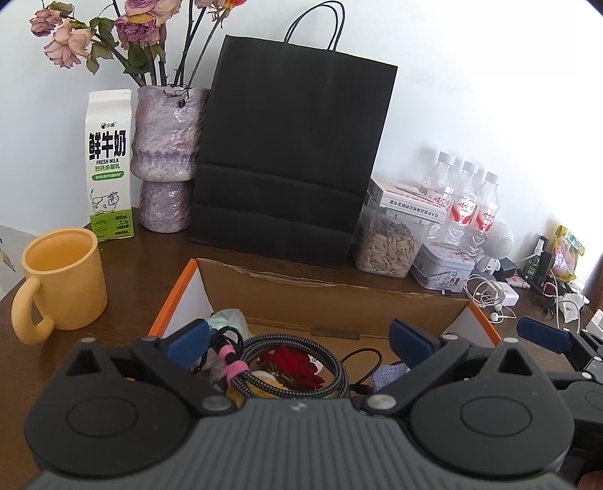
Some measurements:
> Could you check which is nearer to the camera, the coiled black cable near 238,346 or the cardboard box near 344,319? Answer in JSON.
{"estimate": "coiled black cable"}
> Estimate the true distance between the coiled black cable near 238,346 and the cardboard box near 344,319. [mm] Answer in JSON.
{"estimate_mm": 146}
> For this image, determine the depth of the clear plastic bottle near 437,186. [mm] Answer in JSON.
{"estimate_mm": 470}
